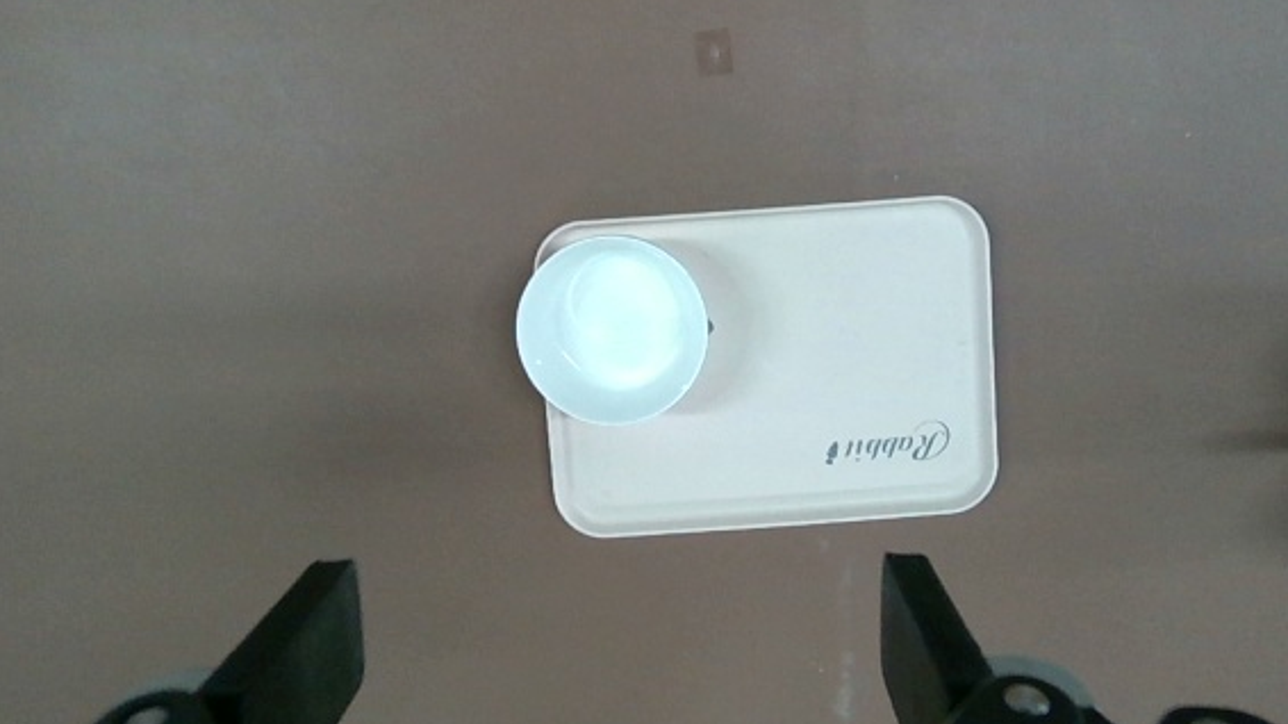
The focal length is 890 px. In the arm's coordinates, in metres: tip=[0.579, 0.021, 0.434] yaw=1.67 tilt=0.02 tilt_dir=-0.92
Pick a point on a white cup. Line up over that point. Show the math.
White cup: at (611, 310)
Spot straight below the gripper: (676, 275)
Error right in the picture ~ -0.045 m
Error up in the picture ~ -0.026 m
Picture right, in the arm's axes = (cos(yaw), sin(yaw)) = (cos(1.67), sin(1.67)) = (-0.099, 0.995)
Picture up, in the arm's axes = (-sin(yaw), cos(yaw)) = (-0.995, -0.099)
Move = error right * picture right + error up * picture up = -0.045 * (-0.099, 0.995) + (-0.026) * (-0.995, -0.099) = (0.030, -0.042) m
Goal = tip + move = (0.579, 0.021) + (0.030, -0.042) = (0.609, -0.021) m
Length of the move = sqrt(0.030**2 + (-0.042)**2) = 0.052 m
Lined up to begin with (within 0.02 m)? 0.052 >= 0.02, so no
